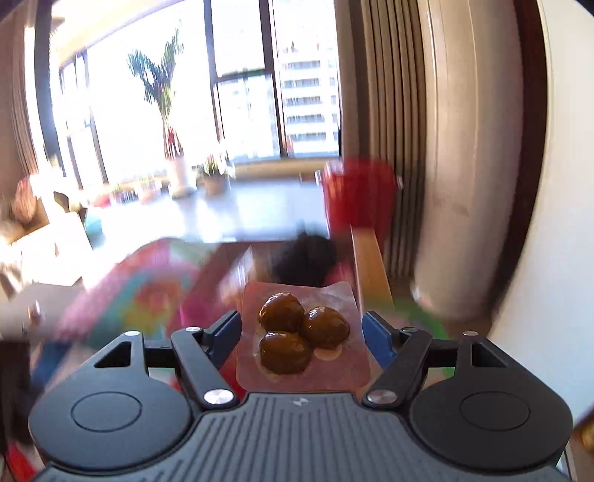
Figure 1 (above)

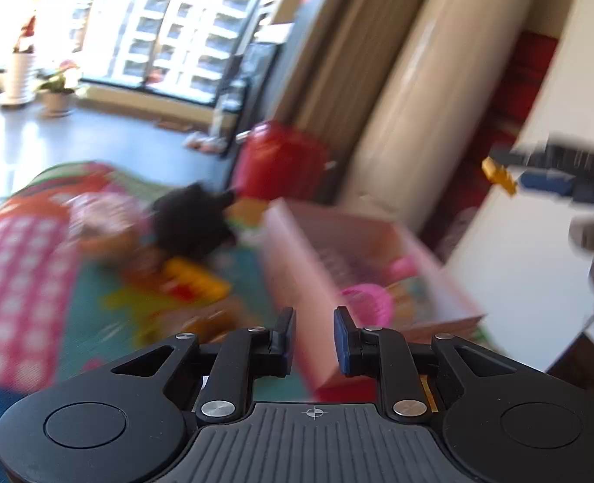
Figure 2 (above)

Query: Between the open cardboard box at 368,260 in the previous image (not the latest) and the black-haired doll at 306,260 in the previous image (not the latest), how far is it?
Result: Around 5.2 inches.
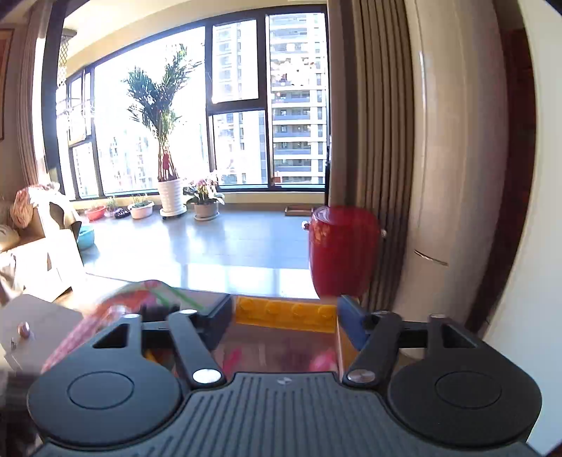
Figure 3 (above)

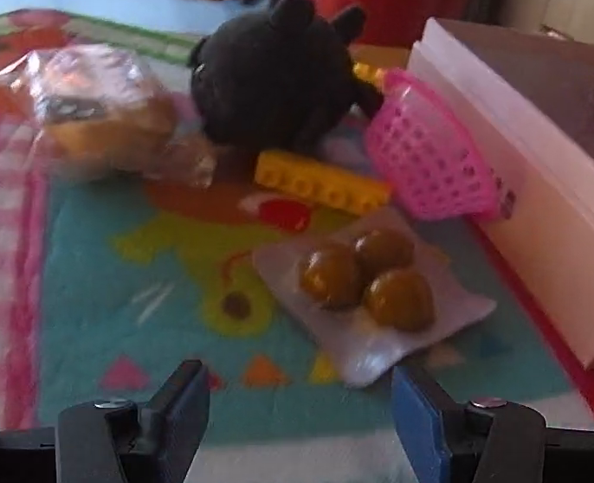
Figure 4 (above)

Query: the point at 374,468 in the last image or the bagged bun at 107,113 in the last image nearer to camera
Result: the point at 374,468 in the last image
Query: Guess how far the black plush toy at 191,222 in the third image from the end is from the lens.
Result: 11.0 inches, roughly.
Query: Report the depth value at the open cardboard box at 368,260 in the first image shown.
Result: Close to 16.8 inches.
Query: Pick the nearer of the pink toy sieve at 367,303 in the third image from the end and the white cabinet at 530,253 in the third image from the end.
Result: The pink toy sieve is nearer the lens.
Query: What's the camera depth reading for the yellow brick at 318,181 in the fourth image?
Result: 11.4 inches.
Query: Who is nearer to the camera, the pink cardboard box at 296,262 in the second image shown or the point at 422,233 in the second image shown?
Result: The pink cardboard box at 296,262 in the second image shown, it seems.
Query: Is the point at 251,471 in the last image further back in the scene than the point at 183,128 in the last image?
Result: Nope.
